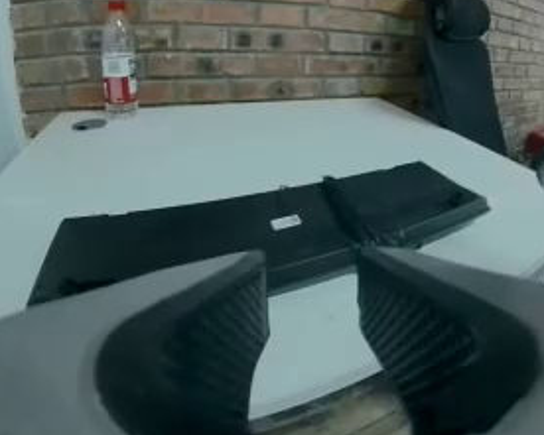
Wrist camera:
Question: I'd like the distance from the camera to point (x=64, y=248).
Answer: 9.9 inches

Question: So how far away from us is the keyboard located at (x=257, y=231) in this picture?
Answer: 11.1 inches

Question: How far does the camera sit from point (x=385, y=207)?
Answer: 11.8 inches

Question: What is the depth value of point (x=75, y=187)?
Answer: 13.7 inches

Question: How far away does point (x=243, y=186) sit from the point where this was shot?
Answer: 14.7 inches

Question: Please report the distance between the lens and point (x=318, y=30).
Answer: 23.6 inches

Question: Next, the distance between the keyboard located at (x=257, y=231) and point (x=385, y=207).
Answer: 5.2 inches

